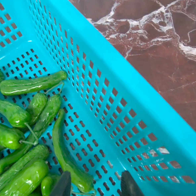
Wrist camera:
side shift to align with the teal basket @ (145, 99): right by 3 centimeters
approach-axis distance from the gripper tips to the teal basket @ (145, 99): 2 centimeters
